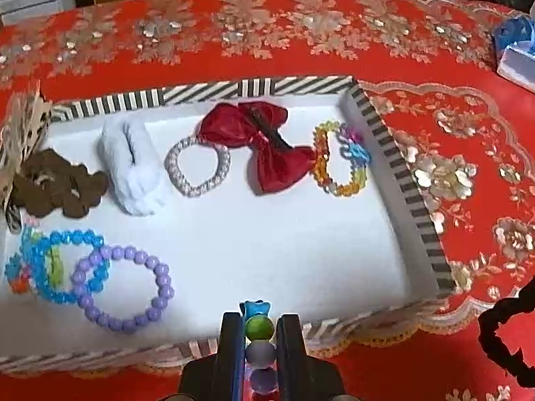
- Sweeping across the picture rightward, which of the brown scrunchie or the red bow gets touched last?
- The red bow.
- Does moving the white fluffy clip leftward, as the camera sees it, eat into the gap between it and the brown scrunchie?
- Yes.
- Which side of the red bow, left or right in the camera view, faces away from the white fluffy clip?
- Right.
